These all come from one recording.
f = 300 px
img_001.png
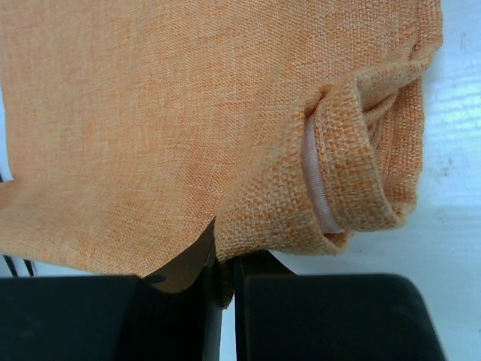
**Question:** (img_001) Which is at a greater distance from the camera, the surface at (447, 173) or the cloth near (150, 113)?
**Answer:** the cloth near (150, 113)

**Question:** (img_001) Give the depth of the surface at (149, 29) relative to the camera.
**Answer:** roughly 0.239 m

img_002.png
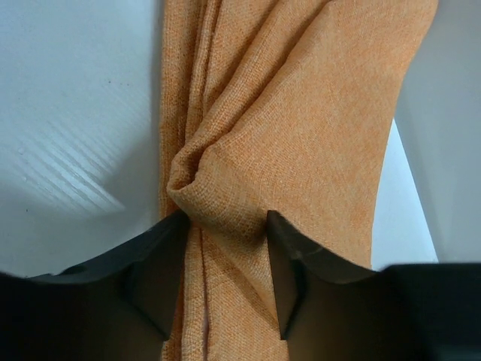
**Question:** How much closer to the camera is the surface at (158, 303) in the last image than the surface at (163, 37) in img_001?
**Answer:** 0.136 m

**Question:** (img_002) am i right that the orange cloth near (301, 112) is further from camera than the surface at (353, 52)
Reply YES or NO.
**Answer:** NO

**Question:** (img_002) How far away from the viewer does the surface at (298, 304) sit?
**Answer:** roughly 0.081 m

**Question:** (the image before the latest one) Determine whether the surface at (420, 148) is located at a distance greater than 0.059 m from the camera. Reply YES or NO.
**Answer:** YES

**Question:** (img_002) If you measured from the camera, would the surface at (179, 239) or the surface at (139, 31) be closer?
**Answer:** the surface at (179, 239)

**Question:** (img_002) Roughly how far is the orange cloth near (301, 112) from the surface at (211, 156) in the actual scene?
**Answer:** roughly 0.099 m

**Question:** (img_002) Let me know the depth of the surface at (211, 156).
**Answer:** roughly 0.141 m

